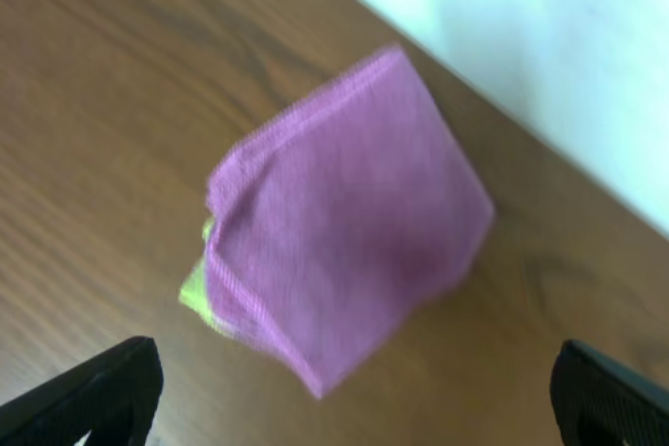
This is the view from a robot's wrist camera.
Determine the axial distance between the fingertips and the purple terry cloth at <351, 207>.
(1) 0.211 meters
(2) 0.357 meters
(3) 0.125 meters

3

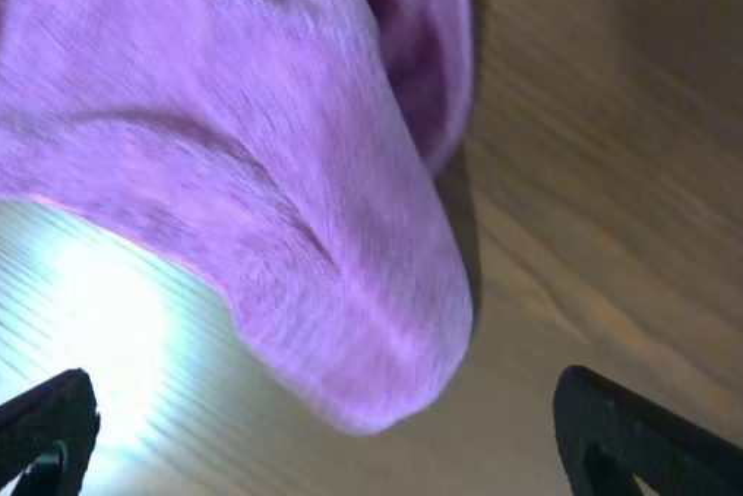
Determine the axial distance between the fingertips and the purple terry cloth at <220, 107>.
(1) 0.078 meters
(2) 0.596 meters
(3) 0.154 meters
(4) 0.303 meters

3

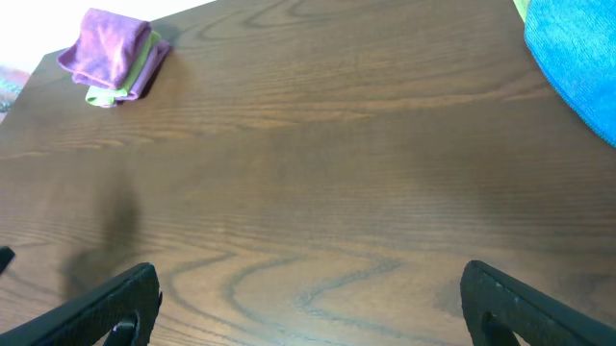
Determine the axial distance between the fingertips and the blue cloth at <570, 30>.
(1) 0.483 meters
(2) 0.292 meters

2

